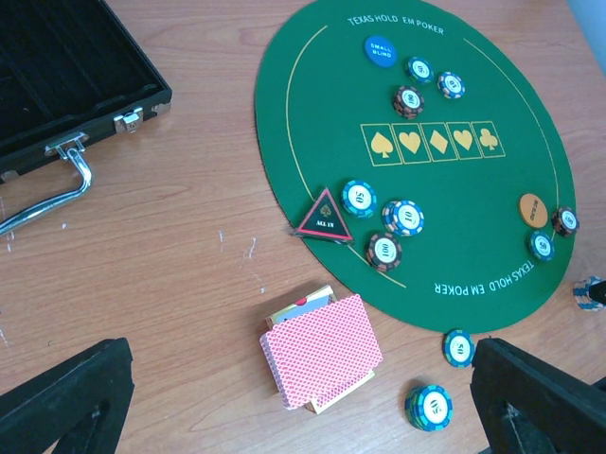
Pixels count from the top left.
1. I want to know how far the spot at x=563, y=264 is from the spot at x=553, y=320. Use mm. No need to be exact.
Somewhere around 83mm.
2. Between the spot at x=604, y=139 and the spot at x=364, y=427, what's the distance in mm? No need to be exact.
Straight line: 631mm.
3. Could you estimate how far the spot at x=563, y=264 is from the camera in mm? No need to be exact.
493mm or so.
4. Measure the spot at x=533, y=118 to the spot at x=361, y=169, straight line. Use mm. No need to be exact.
They're about 340mm apart.
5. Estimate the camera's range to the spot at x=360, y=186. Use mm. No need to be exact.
It's roughly 398mm from the lens.
